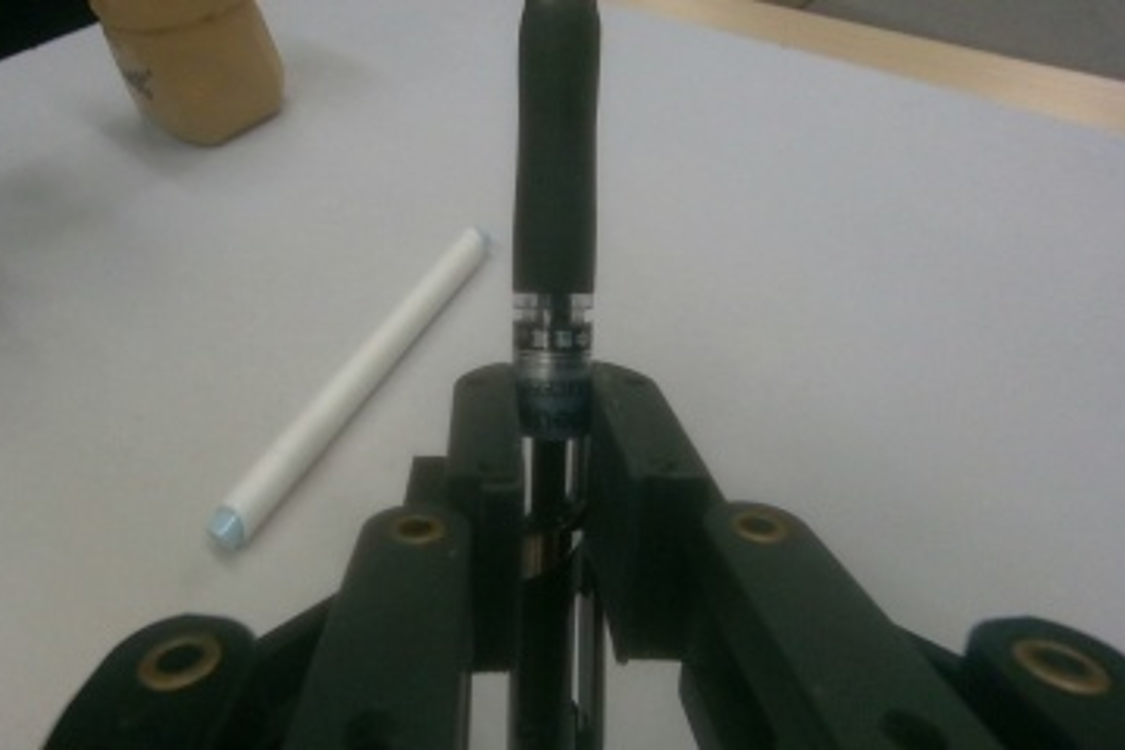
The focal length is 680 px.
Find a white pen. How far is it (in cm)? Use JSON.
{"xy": [348, 382], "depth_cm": 21.8}
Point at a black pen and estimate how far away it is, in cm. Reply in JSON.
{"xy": [554, 173], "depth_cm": 8.0}
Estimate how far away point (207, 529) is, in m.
0.193
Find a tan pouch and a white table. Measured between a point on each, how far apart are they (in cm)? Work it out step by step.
Tan pouch: at (195, 51), depth ~ 30.3 cm
White table: at (895, 314), depth ~ 22.6 cm
Gap in the image plane ~ 29.6 cm
Depth gap = 30.3 - 22.6 = 7.7 cm
Straight-line distance = sqrt(gap in the image plane**2 + depth gap**2) = sqrt(29.6**2 + 7.7**2) = 30.6 cm
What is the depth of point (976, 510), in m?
0.180
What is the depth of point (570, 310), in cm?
8.3
